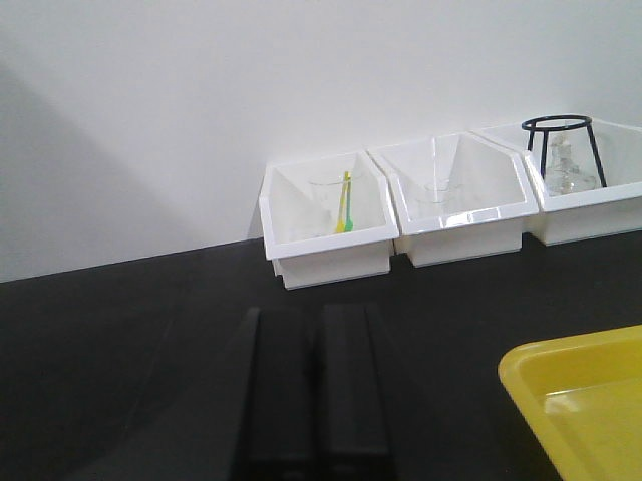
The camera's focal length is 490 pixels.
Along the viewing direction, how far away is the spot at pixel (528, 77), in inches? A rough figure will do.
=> 29 inches or so.
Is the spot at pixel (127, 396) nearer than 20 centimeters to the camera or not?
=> No.
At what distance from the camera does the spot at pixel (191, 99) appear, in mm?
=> Roughly 723 millimeters.
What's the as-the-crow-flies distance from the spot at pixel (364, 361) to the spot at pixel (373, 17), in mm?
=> Close to 691 millimeters.
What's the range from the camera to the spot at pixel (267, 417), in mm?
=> It's about 78 millimeters away.
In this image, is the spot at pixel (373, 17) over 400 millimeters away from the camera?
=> Yes.
